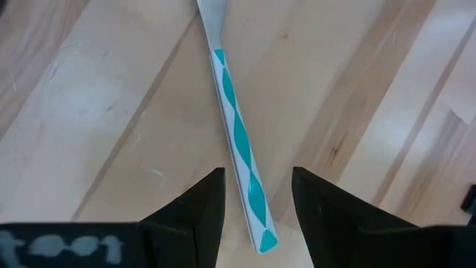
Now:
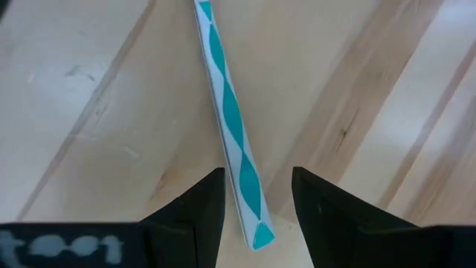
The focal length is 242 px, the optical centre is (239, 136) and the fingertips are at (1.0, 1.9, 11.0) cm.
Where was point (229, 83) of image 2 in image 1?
[238, 113]
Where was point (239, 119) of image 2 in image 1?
[246, 142]
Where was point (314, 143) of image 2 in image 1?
[309, 160]
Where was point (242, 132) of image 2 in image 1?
[250, 152]
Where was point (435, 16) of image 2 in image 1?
[412, 44]
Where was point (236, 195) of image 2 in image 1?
[244, 206]
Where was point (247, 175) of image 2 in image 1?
[254, 189]
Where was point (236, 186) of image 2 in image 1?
[245, 199]
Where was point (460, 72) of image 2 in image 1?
[435, 92]
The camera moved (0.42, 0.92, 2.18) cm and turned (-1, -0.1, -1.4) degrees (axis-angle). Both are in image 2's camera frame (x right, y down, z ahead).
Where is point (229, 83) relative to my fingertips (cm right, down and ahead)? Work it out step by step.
Same point in image 1: (238, 113)
Lens distortion: small
Corrected for the turn = (238, 113) rotated by (1, 0.1, 1.4) degrees = (239, 109)
Shift in y = 109 - 83 = 26 px
Pixels from centre = 109 - 136 = -27 px
Depth = (focal length × move down - pixels from centre × move ahead) / shift = (242 × 0.92 - (-27) × 2.18) / 26 = (222.64 - (-58.86)) / 26 = 281.5 / 26 = 10.8 cm
Right of the camera = (x - centre x) × depth / focal length = (229 - 239) × 10.8 / 242 = -0.4 cm
Down from the camera = (y - centre y) × depth / focal length = (83 - 136) × 10.8 / 242 = -2.4 cm
Offset = (right, down, depth) - fingertips = (-0.4, -2.4, 10.8) - (1.0, 1.9, 11.0) = (-1.4, -4.3, -0.2) cm
Between the fingers? no
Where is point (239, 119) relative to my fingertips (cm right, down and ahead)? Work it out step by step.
Same point in image 1: (246, 142)
Lens distortion: small
Corrected for the turn = (246, 142) rotated by (1, 0.1, 1.4) degrees = (246, 138)
Shift in y = 138 - 119 = 19 px
Pixels from centre = 138 - 136 = 2 px
Depth = (focal length × move down - pixels from centre × move ahead) / shift = (242 × 0.92 - 2 × 2.18) / 19 = (222.64 - 4.36) / 19 = 218.28 / 19 = 11.5 cm
Right of the camera = (x - centre x) × depth / focal length = (239 - 239) × 11.5 / 242 = 0.0 cm
Down from the camera = (y - centre y) × depth / focal length = (119 - 136) × 11.5 / 242 = -0.8 cm
Offset = (right, down, depth) - fingertips = (0.0, -0.8, 11.5) - (1.0, 1.9, 11.0) = (-1.0, -2.7, 0.5) cm
Between the fingers? no
